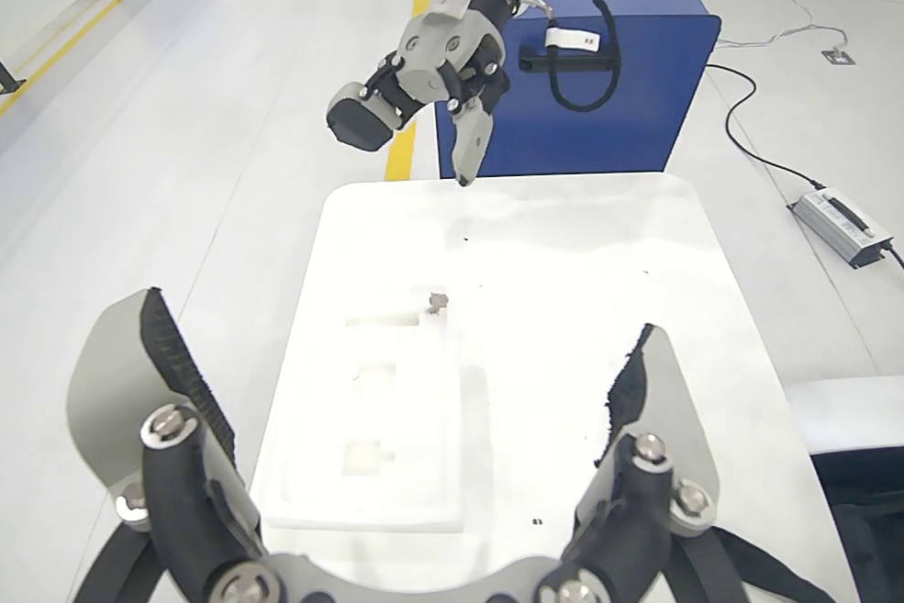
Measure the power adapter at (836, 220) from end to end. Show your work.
Physical span ~ 28.2 cm
Endpoints: (807, 194), (880, 258)
Span in pixels = sqrt((880 - 807)**2 + (258 - 194)**2) = 97 px
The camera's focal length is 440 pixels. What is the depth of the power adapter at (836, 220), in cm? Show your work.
Distance = focal length * physical span / span in pixels = 440 * 28.2 / 97 = 127.9 cm
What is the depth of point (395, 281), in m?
0.60
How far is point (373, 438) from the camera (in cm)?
47.2
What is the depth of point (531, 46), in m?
0.63
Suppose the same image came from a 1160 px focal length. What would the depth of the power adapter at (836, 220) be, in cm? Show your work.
Distance = focal length * physical span / span in pixels = 1160 * 28.2 / 97 = 337.2 cm
